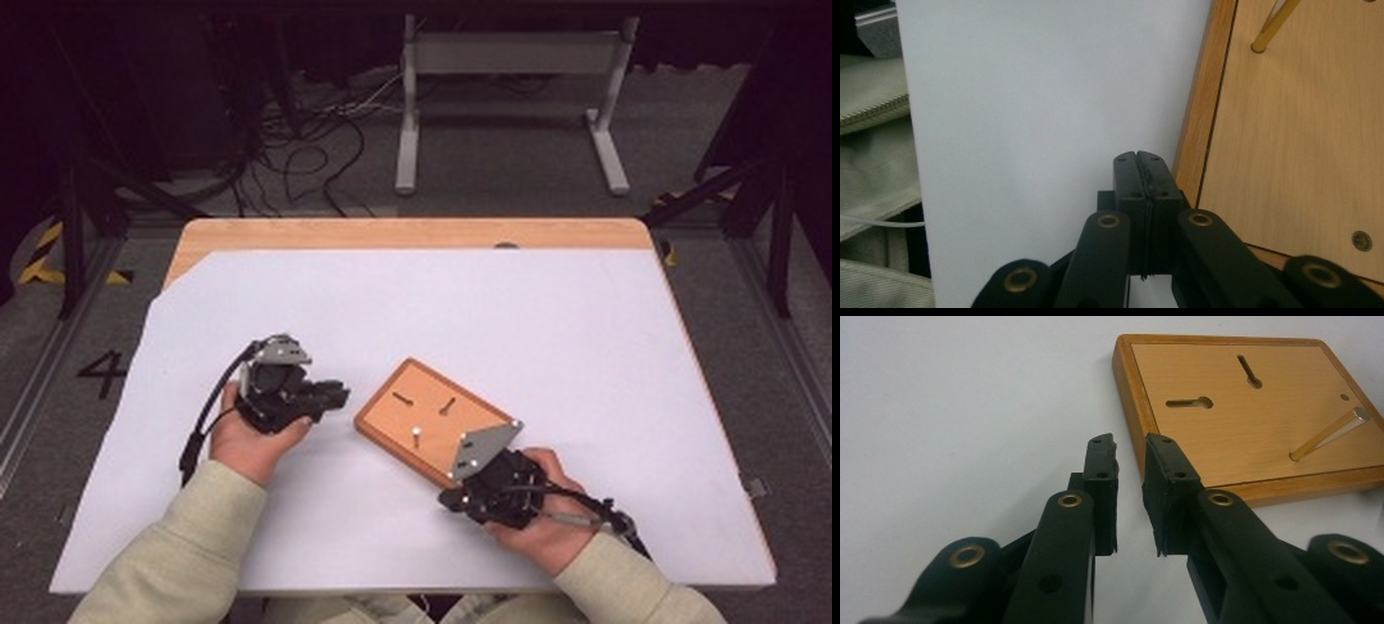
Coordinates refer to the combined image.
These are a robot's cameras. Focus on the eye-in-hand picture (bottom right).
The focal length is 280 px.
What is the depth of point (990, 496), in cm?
13.8
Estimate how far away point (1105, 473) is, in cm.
8.6
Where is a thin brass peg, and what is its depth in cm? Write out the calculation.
Position in the image: (1328, 434)
Edges: (1289, 455), (1366, 411)
Size in pixels = sqrt((1366 - 1289)**2 + (455 - 411)**2) = 89 px
Actual size ~ 4.3 cm
Distance = focal length * actual size / size in pixels = 280 * 4.3 / 89 = 13.5 cm
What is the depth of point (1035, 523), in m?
0.14
